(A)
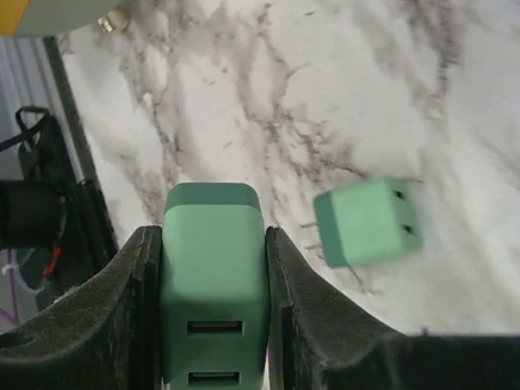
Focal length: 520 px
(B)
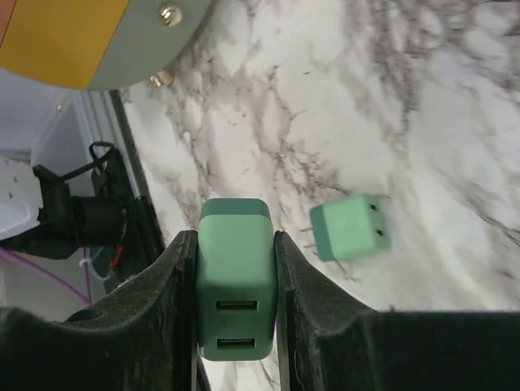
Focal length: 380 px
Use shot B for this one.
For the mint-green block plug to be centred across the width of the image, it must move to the left.
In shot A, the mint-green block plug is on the right.
